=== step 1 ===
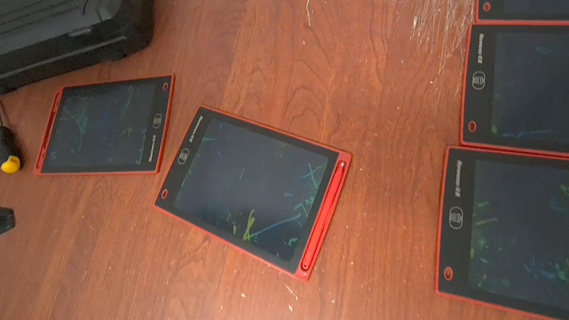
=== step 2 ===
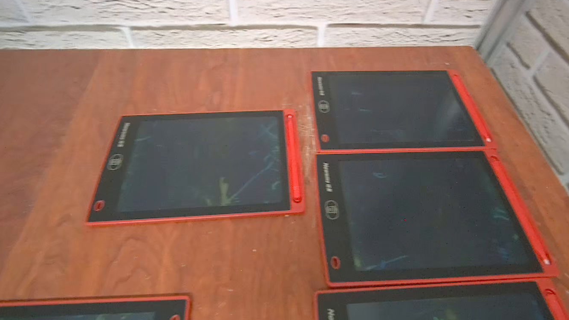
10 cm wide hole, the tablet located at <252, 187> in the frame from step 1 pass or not No.
